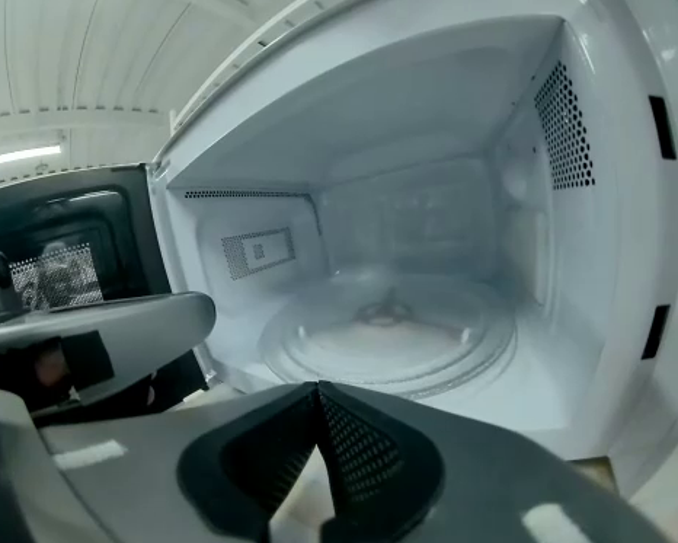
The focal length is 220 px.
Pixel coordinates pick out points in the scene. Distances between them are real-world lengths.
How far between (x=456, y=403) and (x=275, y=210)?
1.002ft

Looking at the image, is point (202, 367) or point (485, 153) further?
point (485, 153)

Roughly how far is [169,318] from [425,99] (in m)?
0.18

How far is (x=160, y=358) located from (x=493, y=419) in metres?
0.17

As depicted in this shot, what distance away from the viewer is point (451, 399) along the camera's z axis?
0.366 feet

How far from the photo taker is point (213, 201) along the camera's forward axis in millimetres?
205

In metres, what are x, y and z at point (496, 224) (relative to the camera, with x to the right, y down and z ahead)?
(0.204, -0.060, 0.249)

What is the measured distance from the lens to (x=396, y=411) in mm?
73

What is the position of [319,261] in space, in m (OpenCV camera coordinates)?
(-0.035, -0.018, 0.388)

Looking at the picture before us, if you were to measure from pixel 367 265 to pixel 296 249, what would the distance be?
125 millimetres

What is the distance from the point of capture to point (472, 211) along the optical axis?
0.28 metres

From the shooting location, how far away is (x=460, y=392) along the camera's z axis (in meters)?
0.12

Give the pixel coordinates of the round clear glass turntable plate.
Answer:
[389, 335]

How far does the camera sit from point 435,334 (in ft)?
0.60

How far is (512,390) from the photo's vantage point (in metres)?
0.10

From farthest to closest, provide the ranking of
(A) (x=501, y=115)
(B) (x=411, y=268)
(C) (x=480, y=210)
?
(B) (x=411, y=268) → (C) (x=480, y=210) → (A) (x=501, y=115)

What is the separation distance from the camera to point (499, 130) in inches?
6.11

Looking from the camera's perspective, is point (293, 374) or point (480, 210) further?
point (480, 210)
